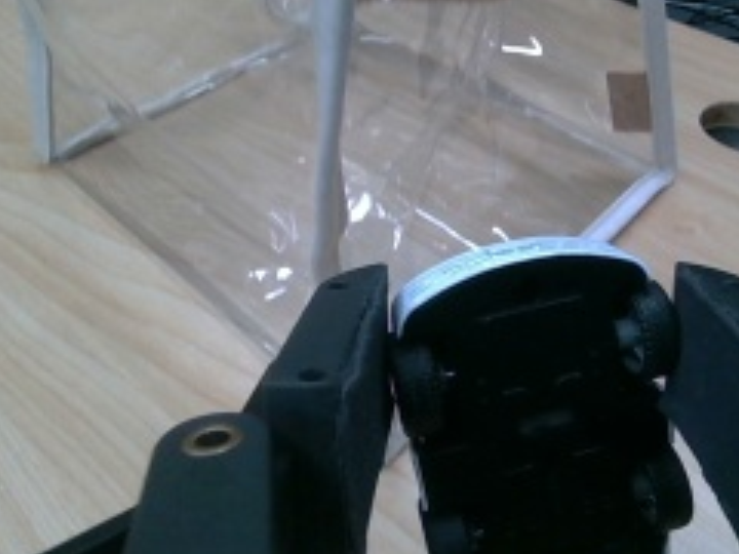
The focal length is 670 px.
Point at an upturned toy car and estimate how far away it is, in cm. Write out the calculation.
Position in the image: (537, 423)
Edge pixels: (413, 456), (662, 415)
Apparent size = √((662 - 413)² + (456 - 415)²) = 252 px
Actual size ≈ 3.7 cm
Depth = focal length · actual size / apparent size = 670 · 3.7 / 252 = 9.8 cm
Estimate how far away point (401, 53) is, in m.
0.404
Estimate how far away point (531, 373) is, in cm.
9.4
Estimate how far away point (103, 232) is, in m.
0.298
